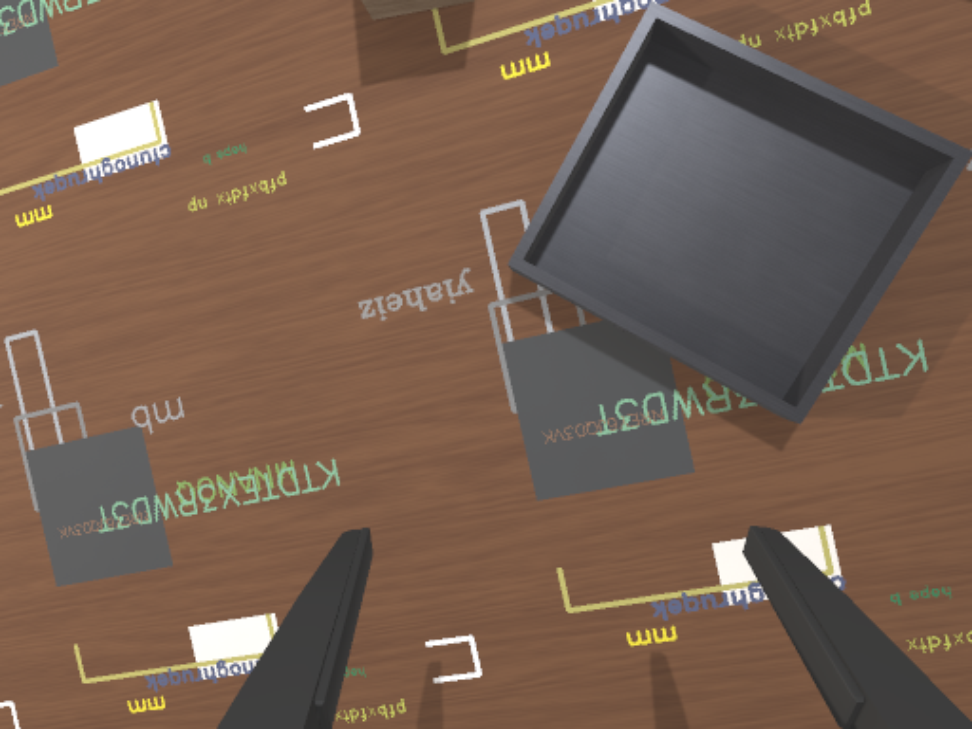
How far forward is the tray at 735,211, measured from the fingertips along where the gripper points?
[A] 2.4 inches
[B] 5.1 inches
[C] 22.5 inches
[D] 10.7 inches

B

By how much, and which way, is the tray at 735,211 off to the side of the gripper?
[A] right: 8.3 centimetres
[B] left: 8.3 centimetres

A

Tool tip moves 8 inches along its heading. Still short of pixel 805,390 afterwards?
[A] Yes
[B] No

B

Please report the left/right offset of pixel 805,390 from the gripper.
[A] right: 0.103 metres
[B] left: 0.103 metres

A

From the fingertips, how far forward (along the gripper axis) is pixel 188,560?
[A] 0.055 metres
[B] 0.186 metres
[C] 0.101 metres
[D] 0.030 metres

C

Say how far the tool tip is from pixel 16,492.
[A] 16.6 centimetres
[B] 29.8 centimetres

B

